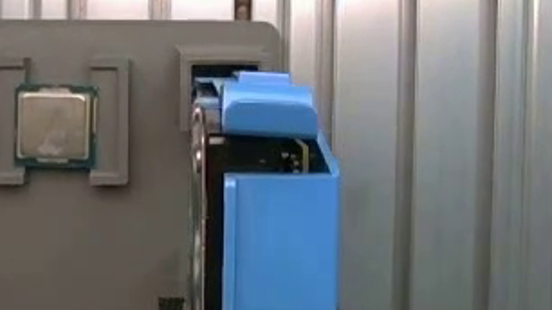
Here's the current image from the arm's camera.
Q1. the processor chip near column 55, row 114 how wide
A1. The true width of the processor chip near column 55, row 114 is 1.4 inches.

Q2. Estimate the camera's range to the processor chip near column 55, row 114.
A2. The z-distance from the camera to the processor chip near column 55, row 114 is 12.6 inches.

